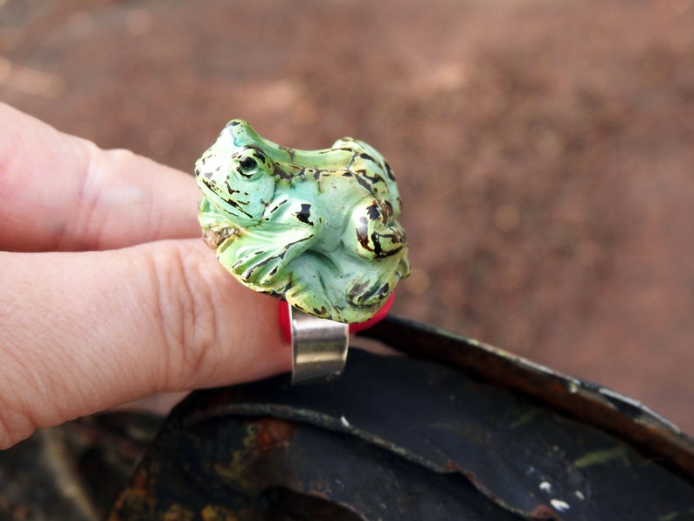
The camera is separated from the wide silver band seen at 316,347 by 0.137 m.
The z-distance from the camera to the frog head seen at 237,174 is 0.129 m.
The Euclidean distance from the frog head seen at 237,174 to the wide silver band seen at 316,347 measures 0.027 m.
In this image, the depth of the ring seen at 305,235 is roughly 0.131 m.
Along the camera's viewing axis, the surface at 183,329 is 0.139 m out.
